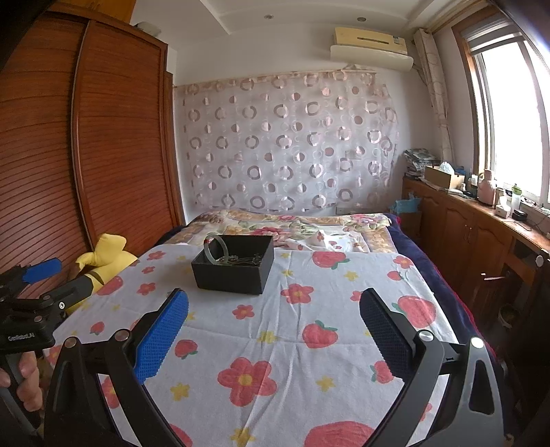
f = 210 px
Q1. Straight-line distance, the yellow plush toy at <100, 261> to the black open box at <232, 269>, in cm? No need to be exact. Number only.
A1. 62

Q2. Determine whether the yellow plush toy at <100, 261> or the black open box at <232, 269> is closer to the camera.
A2. black open box

Q3. From the camera, how far is the spot at <396, 383>, in cm? No need to be exact. Number only.
A3. 17

